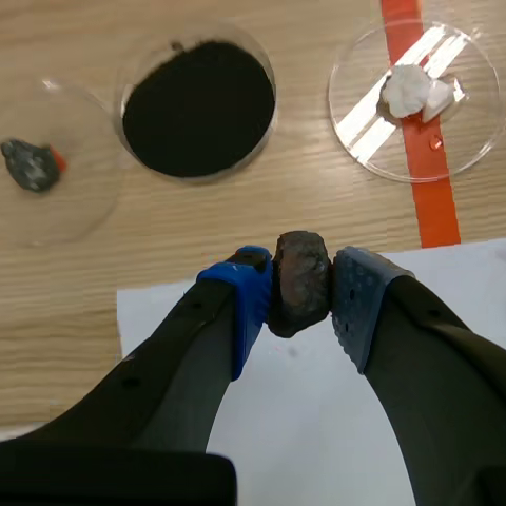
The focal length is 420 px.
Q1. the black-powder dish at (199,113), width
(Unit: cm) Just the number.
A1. 8.2

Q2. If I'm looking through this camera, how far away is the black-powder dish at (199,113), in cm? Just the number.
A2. 22.4

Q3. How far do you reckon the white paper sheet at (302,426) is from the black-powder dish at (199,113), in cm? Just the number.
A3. 17.3

